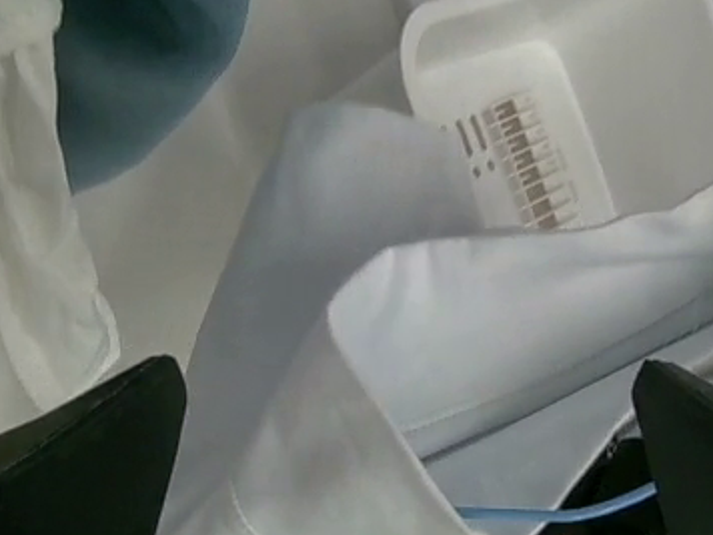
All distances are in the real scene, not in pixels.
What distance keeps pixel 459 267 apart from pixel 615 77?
463 mm

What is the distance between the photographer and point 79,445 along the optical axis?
105 millimetres

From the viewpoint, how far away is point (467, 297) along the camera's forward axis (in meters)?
0.294

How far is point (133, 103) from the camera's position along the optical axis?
0.777ft

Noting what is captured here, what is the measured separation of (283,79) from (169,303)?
0.183 m

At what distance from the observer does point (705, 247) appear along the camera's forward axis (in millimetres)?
301

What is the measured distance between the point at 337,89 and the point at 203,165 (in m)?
0.129

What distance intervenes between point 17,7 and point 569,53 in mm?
621

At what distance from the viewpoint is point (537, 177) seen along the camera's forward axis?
0.674 m

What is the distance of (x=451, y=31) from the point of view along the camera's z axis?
48.6 cm

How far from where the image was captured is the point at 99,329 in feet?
0.815

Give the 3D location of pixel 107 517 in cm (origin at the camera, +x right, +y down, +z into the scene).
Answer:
(-3.5, 3.6, 11.4)

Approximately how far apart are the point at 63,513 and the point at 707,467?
0.089 m

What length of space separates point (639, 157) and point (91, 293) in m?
0.574

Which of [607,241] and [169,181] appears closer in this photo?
[607,241]

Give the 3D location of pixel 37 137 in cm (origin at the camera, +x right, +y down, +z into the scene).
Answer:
(-6.4, -2.6, 16.4)

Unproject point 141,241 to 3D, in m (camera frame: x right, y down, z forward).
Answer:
(-0.132, -0.016, 0.495)

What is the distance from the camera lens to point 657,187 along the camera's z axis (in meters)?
0.687

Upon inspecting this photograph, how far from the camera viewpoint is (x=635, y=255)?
0.301m
